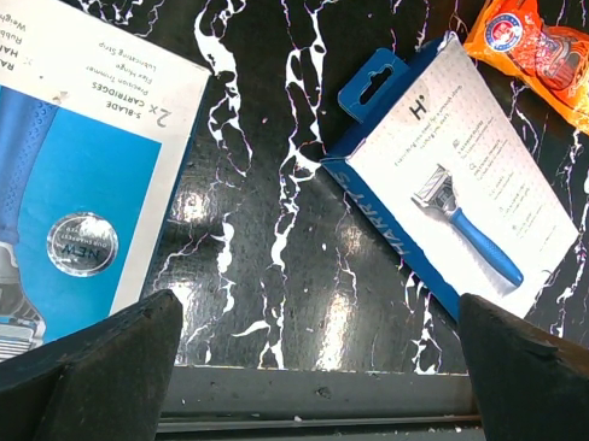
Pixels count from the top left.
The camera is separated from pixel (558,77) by 33.6 cm.
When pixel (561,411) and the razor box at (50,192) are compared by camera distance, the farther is the razor box at (50,192).
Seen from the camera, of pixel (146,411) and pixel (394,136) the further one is pixel (394,136).
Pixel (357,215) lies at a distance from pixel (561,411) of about 23.1 cm.
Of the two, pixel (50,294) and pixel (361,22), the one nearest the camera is pixel (50,294).
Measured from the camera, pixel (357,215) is 30.9 cm away.
